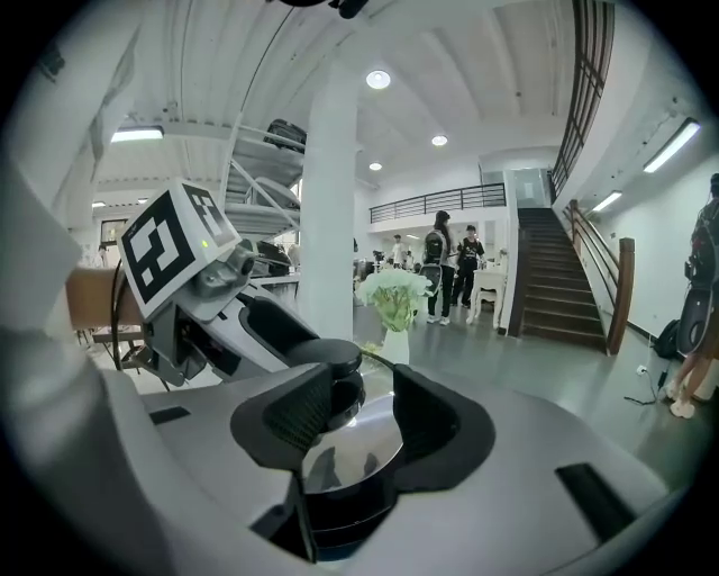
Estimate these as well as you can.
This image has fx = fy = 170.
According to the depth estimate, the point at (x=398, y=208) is 7130 millimeters from the camera.
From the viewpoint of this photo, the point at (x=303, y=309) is 945 millimeters away.
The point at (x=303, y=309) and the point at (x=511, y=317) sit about 2262 millimeters from each other.
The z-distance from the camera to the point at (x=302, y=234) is 920 millimeters.
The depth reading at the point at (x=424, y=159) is 5918 millimeters.
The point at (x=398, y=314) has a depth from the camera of 367 millimeters.
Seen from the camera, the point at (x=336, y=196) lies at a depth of 896 millimeters.
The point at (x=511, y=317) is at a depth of 1636 millimeters.
